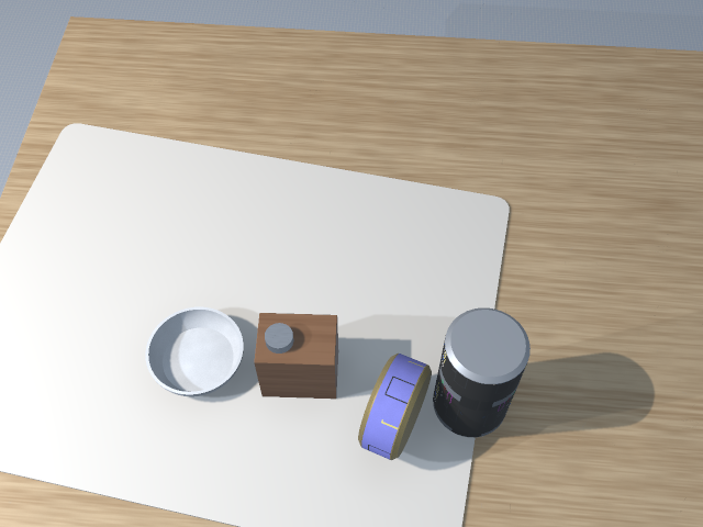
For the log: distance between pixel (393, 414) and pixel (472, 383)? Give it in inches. 3
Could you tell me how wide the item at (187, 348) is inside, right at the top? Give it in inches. 3
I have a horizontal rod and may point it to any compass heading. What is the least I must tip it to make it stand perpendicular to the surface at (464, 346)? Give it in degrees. 90
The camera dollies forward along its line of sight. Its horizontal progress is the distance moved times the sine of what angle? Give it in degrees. 32
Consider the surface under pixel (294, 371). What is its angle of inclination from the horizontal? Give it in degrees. 90
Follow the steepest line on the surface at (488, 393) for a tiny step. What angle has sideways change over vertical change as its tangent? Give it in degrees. 0
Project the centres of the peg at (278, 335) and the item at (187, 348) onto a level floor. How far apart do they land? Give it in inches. 3
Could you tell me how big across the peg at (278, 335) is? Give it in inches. 1
